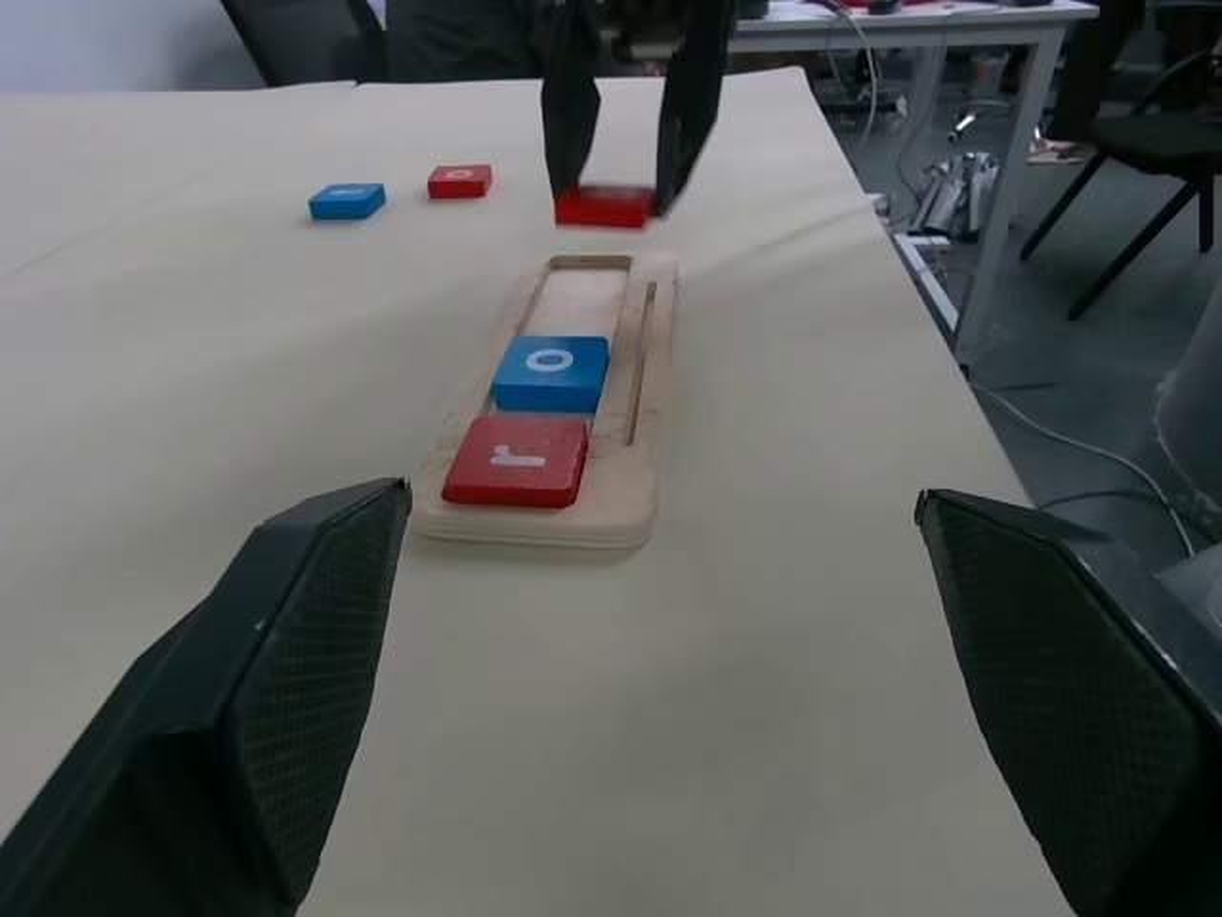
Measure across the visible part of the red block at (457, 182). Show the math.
Physical span ≈ 3.2 cm
Edge pixels: (428, 182), (491, 182)
Apparent span = 491 - 428 = 63 px
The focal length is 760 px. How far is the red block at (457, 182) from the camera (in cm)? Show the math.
Depth = focal length * physical span / apparent span = 760 * 3.2 / 63 = 38.6 cm
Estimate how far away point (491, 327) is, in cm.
26.4
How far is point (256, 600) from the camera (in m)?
0.065
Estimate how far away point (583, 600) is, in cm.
16.2
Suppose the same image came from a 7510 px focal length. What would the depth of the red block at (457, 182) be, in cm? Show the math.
Depth = focal length * physical span / apparent span = 7510 * 3.2 / 63 = 381.5 cm
